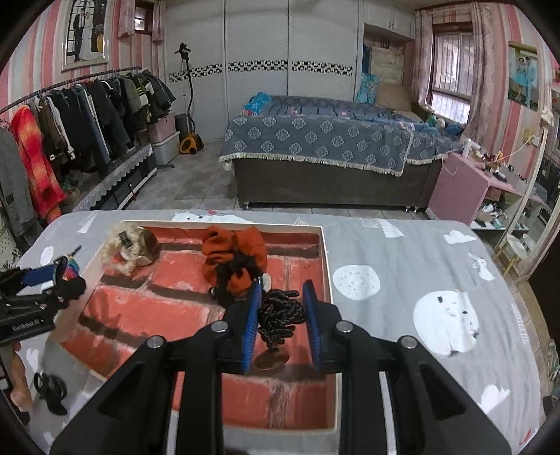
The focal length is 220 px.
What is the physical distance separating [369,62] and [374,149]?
2412mm

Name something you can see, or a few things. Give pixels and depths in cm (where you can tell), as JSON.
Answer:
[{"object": "orange scrunchie", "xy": [231, 248], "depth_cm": 24.7}, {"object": "brown pendant", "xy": [271, 357], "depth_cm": 11.8}, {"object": "bed", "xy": [315, 140], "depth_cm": 130.2}, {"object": "table", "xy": [420, 273], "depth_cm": 25.0}, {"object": "pink cabinet", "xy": [462, 185], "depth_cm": 113.4}, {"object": "clothes rack", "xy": [70, 115]}]

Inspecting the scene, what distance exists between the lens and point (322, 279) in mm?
243

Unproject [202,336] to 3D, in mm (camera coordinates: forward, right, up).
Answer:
(67, -28, -38)

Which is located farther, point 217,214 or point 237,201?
point 237,201

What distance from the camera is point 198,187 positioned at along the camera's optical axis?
1991 millimetres

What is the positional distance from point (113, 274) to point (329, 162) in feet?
4.564

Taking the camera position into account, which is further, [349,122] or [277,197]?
[277,197]

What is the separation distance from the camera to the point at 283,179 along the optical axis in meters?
1.512

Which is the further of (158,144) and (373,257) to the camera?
(158,144)

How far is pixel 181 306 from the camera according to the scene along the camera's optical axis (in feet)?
0.736

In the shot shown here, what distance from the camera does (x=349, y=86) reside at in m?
2.622

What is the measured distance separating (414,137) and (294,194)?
102.2cm

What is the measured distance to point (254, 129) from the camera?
1251mm

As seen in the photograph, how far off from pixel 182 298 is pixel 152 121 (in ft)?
7.841

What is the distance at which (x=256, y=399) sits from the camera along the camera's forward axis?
0.487 ft

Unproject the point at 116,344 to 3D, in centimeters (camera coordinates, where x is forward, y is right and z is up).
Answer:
(17.1, -19.2, -13.5)

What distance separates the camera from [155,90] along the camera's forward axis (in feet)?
5.516
